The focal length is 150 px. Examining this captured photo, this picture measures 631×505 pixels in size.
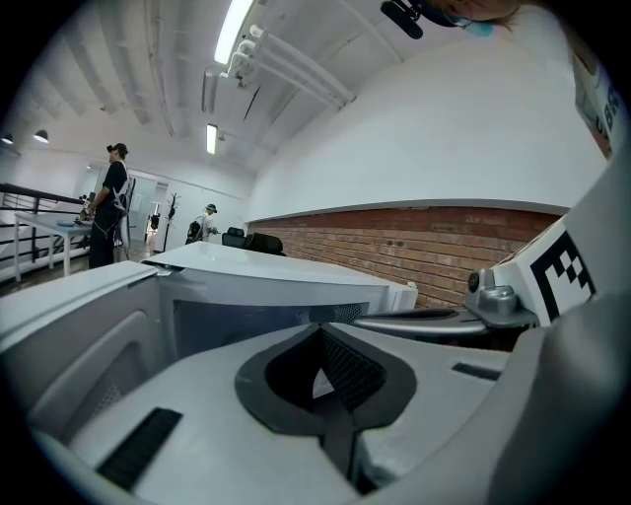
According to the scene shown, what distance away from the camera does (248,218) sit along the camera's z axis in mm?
3747

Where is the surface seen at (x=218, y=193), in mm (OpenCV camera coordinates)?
(-2813, -1634, 3699)

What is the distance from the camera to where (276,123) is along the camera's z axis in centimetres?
220.8

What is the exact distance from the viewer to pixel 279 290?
0.160 metres

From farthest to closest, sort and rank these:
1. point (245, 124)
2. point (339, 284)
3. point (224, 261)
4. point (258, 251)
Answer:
point (245, 124), point (258, 251), point (339, 284), point (224, 261)

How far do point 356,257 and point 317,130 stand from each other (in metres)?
1.807

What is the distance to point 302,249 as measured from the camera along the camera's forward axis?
1733 mm

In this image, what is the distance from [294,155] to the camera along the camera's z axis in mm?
2141

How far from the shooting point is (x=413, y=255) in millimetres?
789

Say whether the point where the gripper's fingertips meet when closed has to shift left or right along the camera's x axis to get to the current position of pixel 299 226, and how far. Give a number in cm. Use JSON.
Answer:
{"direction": "left", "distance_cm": 22.5}

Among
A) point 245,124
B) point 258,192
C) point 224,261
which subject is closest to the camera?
point 224,261

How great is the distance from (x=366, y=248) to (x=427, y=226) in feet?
1.437

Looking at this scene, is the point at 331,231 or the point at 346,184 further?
the point at 331,231

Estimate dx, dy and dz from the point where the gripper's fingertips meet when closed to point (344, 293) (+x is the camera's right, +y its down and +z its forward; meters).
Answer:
(0.034, 0.010, 0.104)

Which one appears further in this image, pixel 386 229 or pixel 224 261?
pixel 386 229

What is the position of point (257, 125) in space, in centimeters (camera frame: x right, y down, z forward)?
(-114.2, -244.4, 230.6)

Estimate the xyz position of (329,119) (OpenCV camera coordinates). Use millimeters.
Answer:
(171, -1658, 1532)

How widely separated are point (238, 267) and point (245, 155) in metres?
4.536

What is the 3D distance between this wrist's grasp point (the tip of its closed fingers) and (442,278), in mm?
851

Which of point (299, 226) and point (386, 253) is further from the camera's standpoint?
point (299, 226)

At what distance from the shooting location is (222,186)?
373.4 centimetres

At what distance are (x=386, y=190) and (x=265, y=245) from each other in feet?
3.716

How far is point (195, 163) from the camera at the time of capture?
10.374 feet

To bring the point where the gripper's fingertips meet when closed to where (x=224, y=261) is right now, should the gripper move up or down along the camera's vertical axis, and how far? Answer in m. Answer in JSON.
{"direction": "up", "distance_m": 0.040}

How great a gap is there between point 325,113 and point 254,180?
131.45 inches

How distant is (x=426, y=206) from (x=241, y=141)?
3.911 m

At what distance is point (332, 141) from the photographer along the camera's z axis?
4.569 ft
